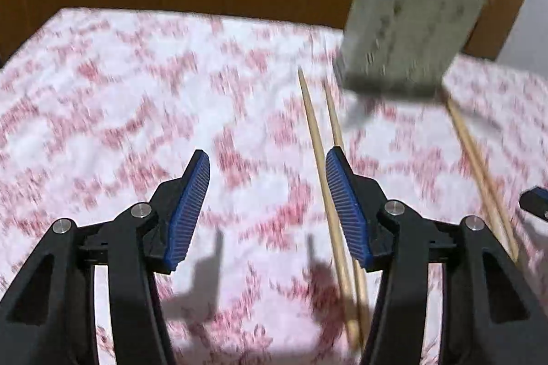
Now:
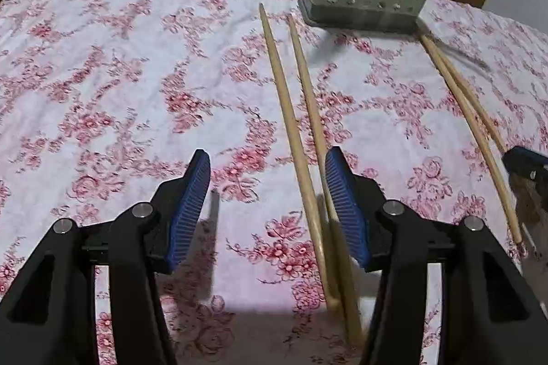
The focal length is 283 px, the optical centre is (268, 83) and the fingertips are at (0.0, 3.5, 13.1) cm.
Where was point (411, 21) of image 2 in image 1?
[433, 86]
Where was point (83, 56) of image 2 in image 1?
[134, 105]
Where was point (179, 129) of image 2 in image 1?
[230, 186]
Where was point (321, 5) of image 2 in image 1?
[355, 74]
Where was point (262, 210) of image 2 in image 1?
[299, 258]
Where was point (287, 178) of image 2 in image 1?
[321, 232]
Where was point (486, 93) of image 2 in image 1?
[496, 154]
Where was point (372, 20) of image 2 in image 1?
[399, 87]
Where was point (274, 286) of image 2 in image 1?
[306, 318]
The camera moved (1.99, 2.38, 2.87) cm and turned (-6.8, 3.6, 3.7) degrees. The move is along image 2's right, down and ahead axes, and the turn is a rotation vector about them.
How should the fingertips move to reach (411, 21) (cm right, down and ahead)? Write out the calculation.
Match in image 1: (433, 86)
Lens distortion: too large to triangulate
Estimated depth ≈ 27.4 cm
Right of the camera ≈ 15.5 cm
Down from the camera ≈ -6.8 cm
Offset = (right, down, depth) - fingertips = (15.5, -6.8, 27.4) - (0.0, 3.5, 13.1) = (15.5, -10.3, 14.3) cm
Would the fingertips close on that exact spot? no
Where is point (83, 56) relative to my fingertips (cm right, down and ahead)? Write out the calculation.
Match in image 1: (134, 105)
Lens distortion: too large to triangulate
Estimated depth ≈ 20.1 cm
Right of the camera ≈ -15.6 cm
Down from the camera ≈ -2.3 cm
Offset = (right, down, depth) - fingertips = (-15.6, -2.3, 20.1) - (0.0, 3.5, 13.1) = (-15.6, -5.8, 7.0) cm
Would the fingertips close on that exact spot? no
